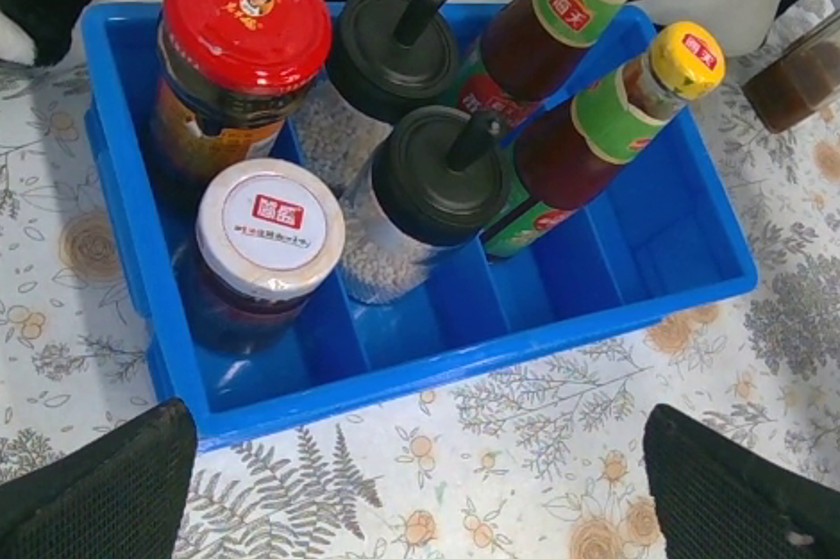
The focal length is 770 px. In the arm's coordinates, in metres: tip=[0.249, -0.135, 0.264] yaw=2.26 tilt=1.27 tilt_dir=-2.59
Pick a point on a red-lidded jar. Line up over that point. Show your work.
Red-lidded jar: pixel (242, 41)
Going straight down, the gripper lands at: (199, 531)
Error right in the image ≈ -0.026 m (measured in the arm's xy plane; from this camera angle, the point appears right of the landing spot)
Error up in the image ≈ 0.167 m
Image right, in the arm's axes = (cos(yaw), sin(yaw)) = (cos(2.26), sin(2.26)) = (-0.636, 0.772)
Image up, in the arm's axes = (-sin(yaw), cos(yaw)) = (-0.772, -0.636)
Move = error right × image right + error up × image up = -0.026 × (-0.636, 0.772) + 0.167 × (-0.772, -0.636) = (-0.112, -0.126) m
Goal = tip + move = (0.249, -0.135) + (-0.112, -0.126) = (0.137, -0.261) m
Length of the move = √((-0.112)² + (-0.126)²) = 0.169 m
Lined up to begin with (within 0.02 m)? 0.169 ≥ 0.02, so no
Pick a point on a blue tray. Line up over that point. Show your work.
Blue tray: pixel (642, 259)
Going straight down, the gripper lands at: (199, 531)
Error right in the image ≈ 0.274 m
Error up in the image ≈ 0.193 m
Image right, in the arm's axes = (cos(yaw), sin(yaw)) = (cos(2.26), sin(2.26)) = (-0.636, 0.772)
Image up, in the arm's axes = (-sin(yaw), cos(yaw)) = (-0.772, -0.636)
Move = error right × image right + error up × image up = 0.274 × (-0.636, 0.772) + 0.193 × (-0.772, -0.636) = (-0.323, 0.089) m
Goal = tip + move = (0.249, -0.135) + (-0.323, 0.089) = (-0.074, -0.046) m
Length of the move = √((-0.323)² + 0.089²) = 0.335 m
Lined up to begin with (within 0.02 m)? 0.335 ≥ 0.02, so no
